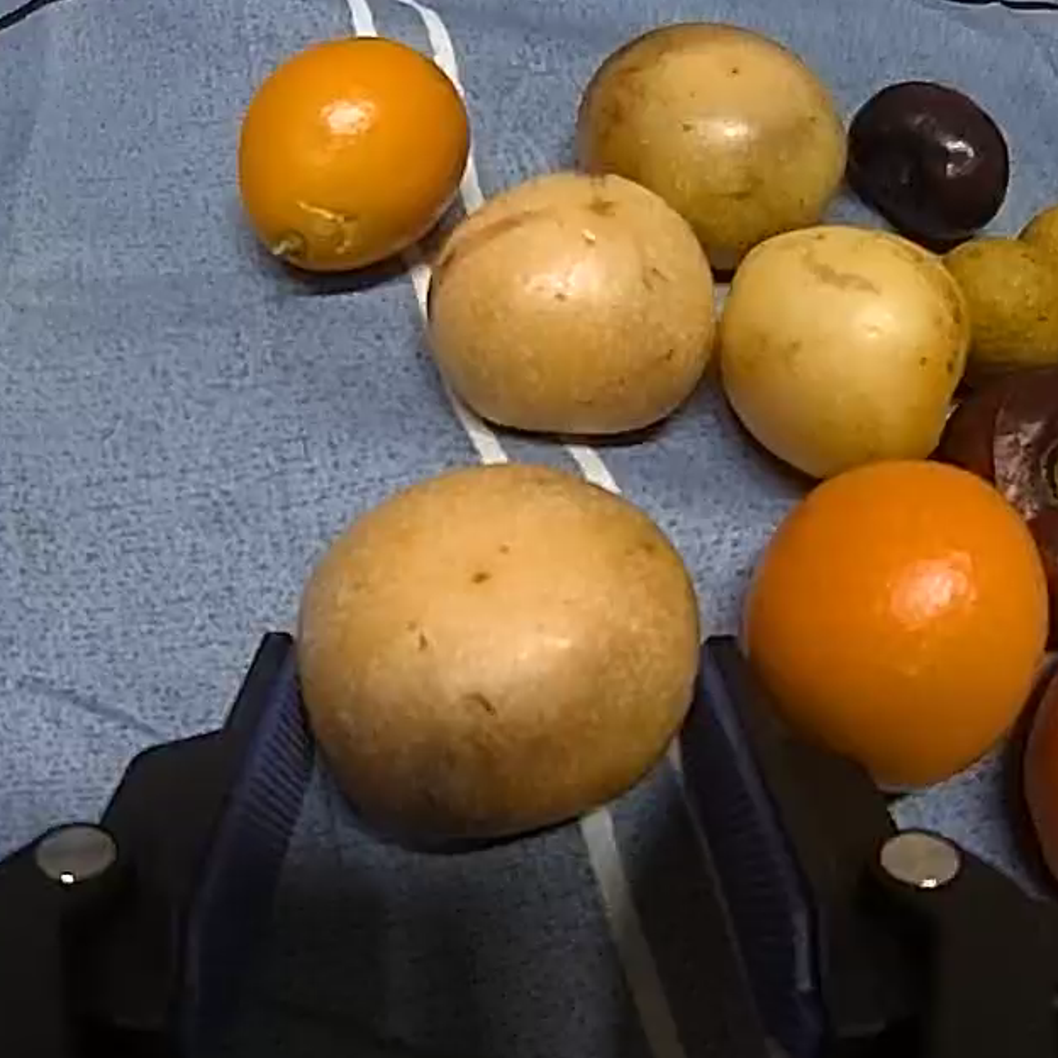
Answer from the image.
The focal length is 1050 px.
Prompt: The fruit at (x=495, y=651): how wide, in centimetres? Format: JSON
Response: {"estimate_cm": 4.2}

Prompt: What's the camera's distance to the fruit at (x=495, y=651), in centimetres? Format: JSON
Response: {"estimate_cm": 9.8}

